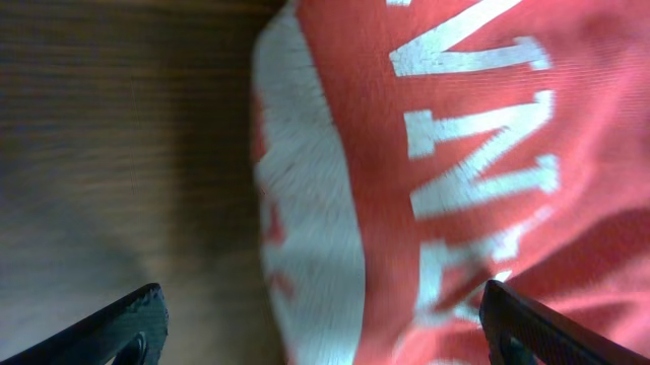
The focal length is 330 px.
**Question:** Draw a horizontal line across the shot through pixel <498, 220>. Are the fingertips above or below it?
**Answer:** below

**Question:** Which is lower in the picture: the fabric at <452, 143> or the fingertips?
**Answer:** the fingertips

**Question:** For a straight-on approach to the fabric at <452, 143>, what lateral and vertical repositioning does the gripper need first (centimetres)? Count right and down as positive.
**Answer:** [2.7, -4.9]

